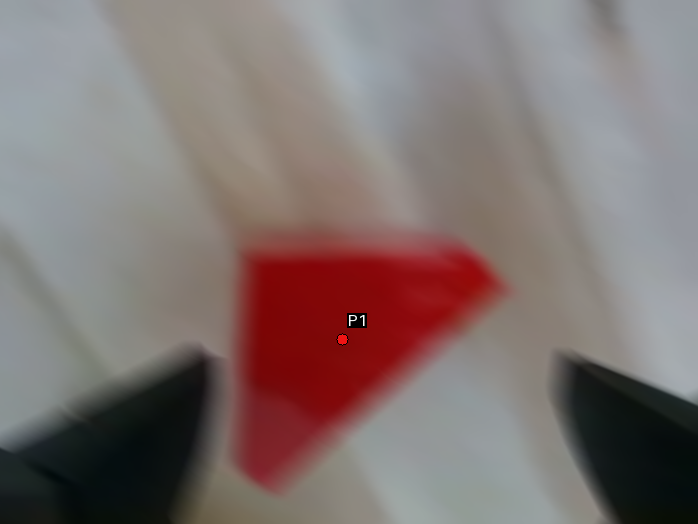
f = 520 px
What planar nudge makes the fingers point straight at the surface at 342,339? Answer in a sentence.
I'd say 1.0 centimetres to the left and 0.9 centimetres up.
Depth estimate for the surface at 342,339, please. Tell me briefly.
Roughly 10.4 centimetres from the viewpoint.
